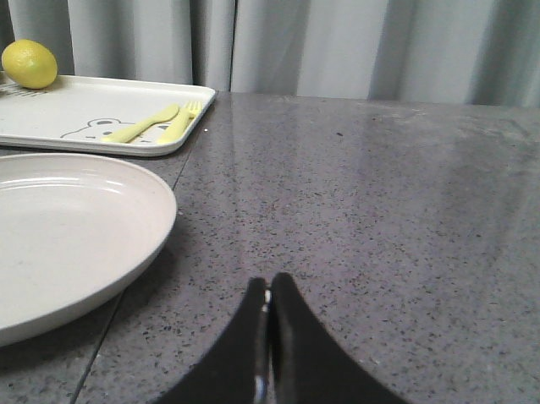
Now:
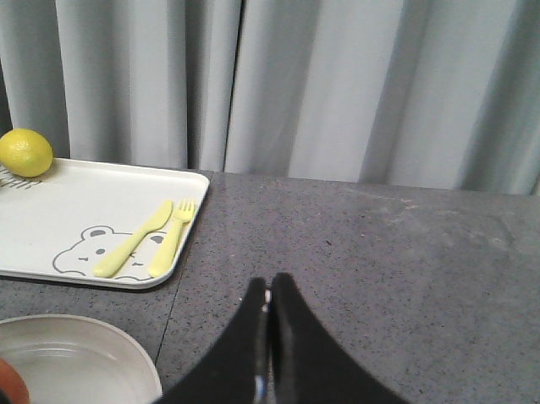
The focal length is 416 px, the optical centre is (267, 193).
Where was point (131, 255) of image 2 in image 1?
[139, 136]
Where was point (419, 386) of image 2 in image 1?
[439, 219]
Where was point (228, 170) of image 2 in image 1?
[234, 89]
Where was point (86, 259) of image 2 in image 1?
[94, 137]
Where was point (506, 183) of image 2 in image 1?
[518, 98]
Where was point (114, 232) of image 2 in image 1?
[121, 122]
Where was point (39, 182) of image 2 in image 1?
[44, 92]
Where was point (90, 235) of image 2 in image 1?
[97, 123]
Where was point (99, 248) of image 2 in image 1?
[106, 131]
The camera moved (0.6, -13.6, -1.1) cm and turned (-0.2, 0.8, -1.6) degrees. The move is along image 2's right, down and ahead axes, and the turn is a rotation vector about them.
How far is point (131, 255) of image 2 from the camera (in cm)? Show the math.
Match in image 1: (139, 136)
Lens distortion: small
Corrected for the turn = (139, 136) rotated by (0.2, -0.8, 1.6) degrees = (134, 131)
Parallax in y = 131 - 255 = -124 px
Pixels from centre = 131 - 193 = -62 px
Depth = (focal length · move down - pixels from centre · move ahead) / parallax = (416 · (-13.6) - (-62) · (-1.1)) / (-124) = (-5657.6 - 68.2) / (-124) = -5725.8 / (-124) = 46.2 cm
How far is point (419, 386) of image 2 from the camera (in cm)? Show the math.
Match in image 1: (439, 219)
Lens distortion: small
Corrected for the turn = (439, 219) rotated by (0.2, -0.8, 1.6) degrees = (431, 222)
Parallax in y = 222 - 386 = -164 px
Pixels from centre = 222 - 193 = 29 px
Depth = (focal length · move down - pixels from centre · move ahead) / parallax = (416 · (-13.6) - 29 · (-1.1)) / (-164) = (-5657.6 - (-31.9)) / (-164) = -5625.7 / (-164) = 34.3 cm
